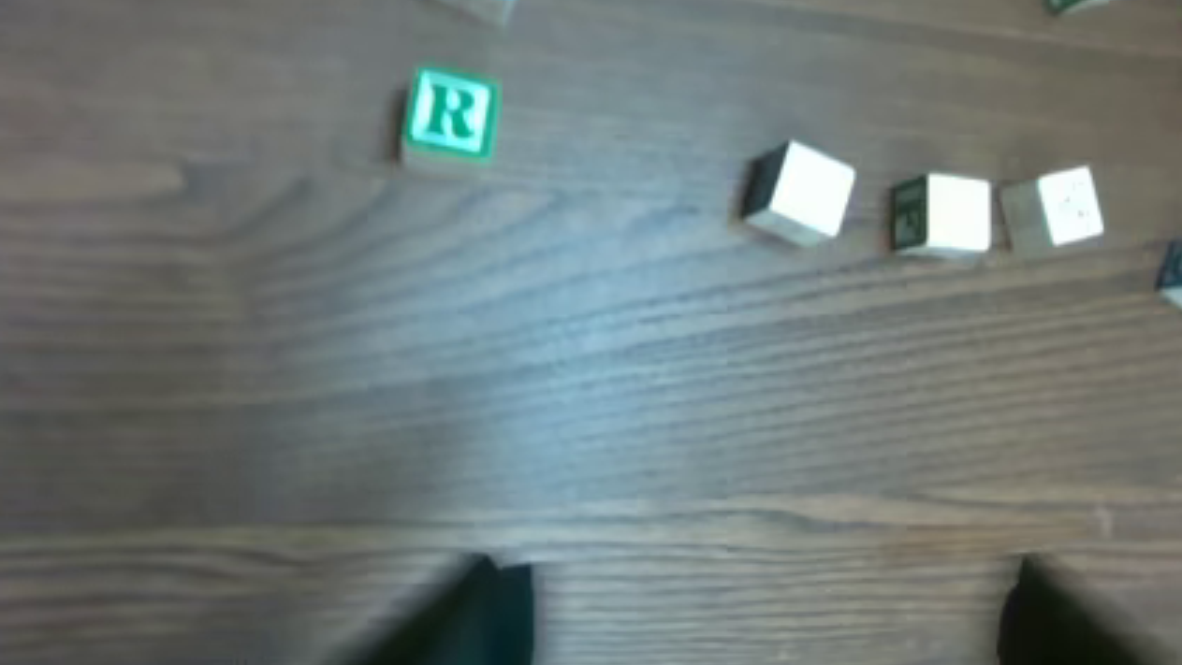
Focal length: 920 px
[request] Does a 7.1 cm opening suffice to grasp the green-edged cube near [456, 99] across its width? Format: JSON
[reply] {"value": true}
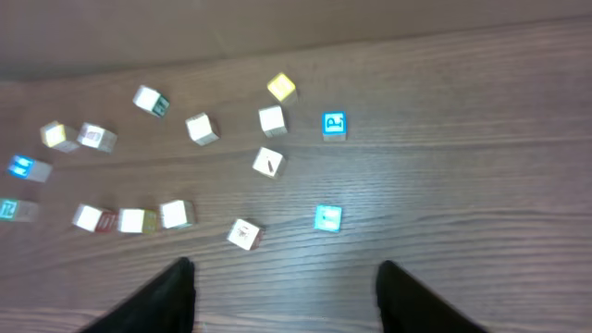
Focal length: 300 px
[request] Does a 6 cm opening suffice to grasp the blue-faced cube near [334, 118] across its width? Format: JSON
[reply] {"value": true}
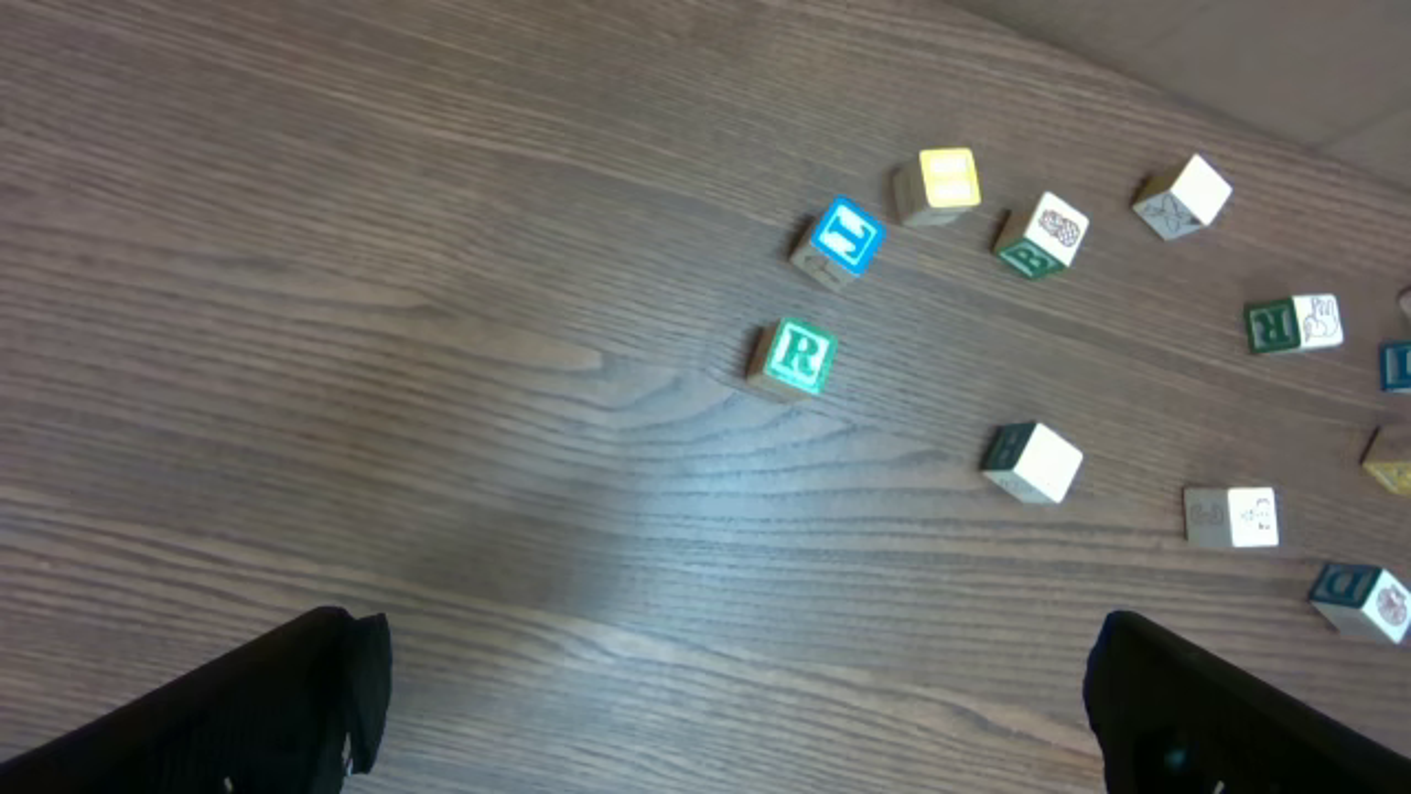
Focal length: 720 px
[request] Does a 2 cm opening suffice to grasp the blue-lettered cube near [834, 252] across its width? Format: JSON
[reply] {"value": false}
